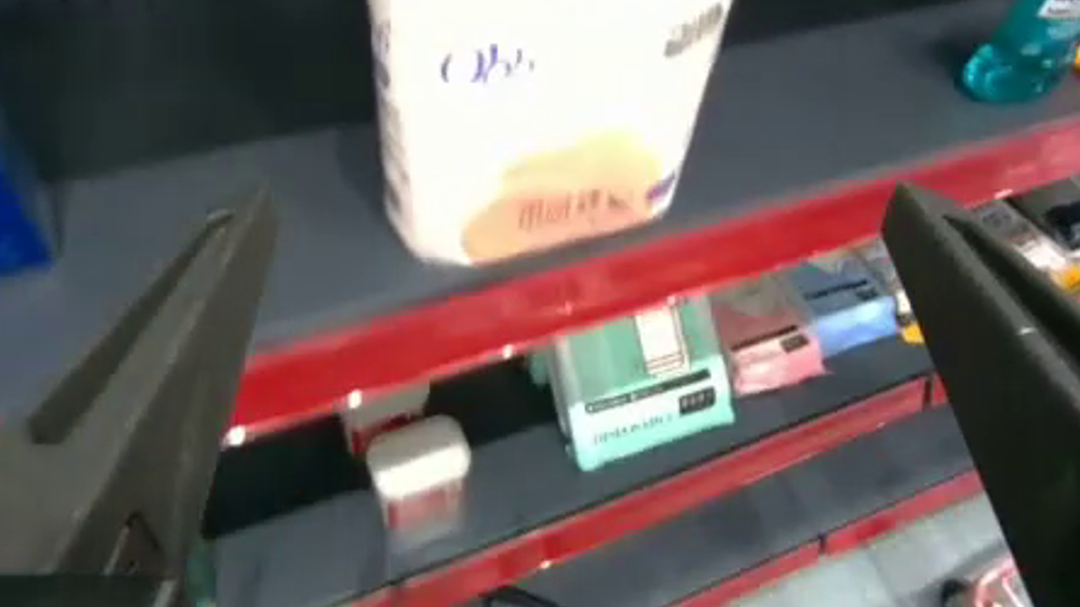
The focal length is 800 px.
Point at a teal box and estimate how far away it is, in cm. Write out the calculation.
Location: (637, 372)
Edge pixels: (559, 409), (723, 355)
Size in the image = sqrt((723 - 559)**2 + (409 - 355)**2) = 173 px
True size ~ 17.6 cm
Distance from the camera = focal length * true size / size in the image = 800 * 17.6 / 173 = 81.4 cm
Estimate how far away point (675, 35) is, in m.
0.329
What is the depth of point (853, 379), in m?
0.866
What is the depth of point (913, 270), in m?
0.121
